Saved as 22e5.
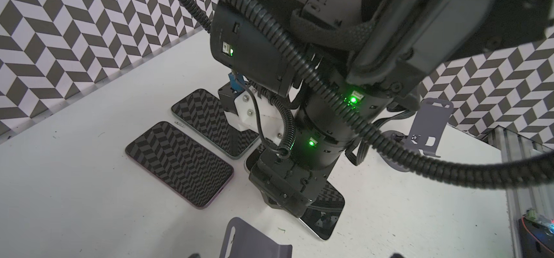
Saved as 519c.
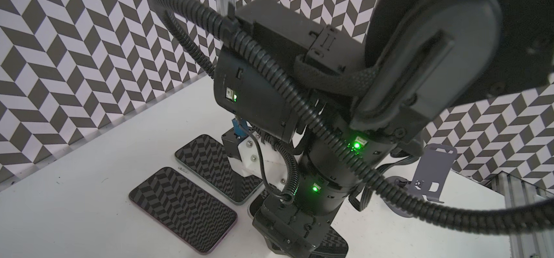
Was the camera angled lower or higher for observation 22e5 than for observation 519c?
lower
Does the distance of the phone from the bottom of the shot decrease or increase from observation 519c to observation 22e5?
increase
